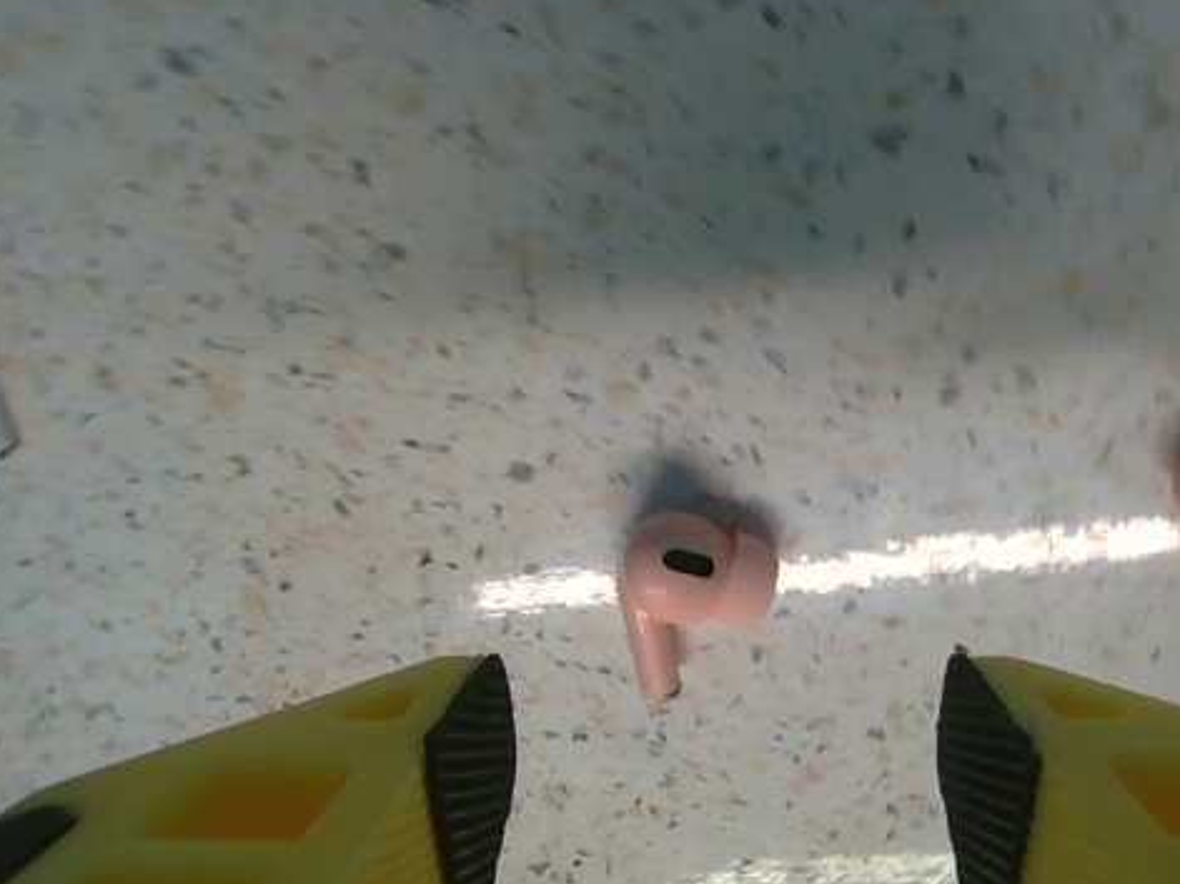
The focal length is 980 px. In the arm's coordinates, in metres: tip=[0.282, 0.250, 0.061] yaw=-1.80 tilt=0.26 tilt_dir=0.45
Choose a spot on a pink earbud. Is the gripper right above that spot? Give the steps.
Pink earbud: pixel (695, 579)
Going straight down, the gripper lands at: (780, 500)
Offset right in the image ≈ -0.010 m
Offset up in the image ≈ -0.007 m
Image right, in the arm's axes = (cos(yaw), sin(yaw)) = (cos(-1.80), sin(-1.80)) = (-0.227, -0.974)
Image up, in the arm's axes = (-sin(yaw), cos(yaw)) = (0.974, -0.227)
Move = offset right × image right + offset up × image up = -0.010 × (-0.227, -0.974) + (-0.007) × (0.974, -0.227) = (-0.005, 0.011) m
New position = tip + move = (0.282, 0.250) + (-0.005, 0.011) = (0.277, 0.261) m
Distance to move = √((-0.005)² + 0.011²) = 0.012 m
Lined up (within 0.02 m)? 0.012 < 0.02, so yes
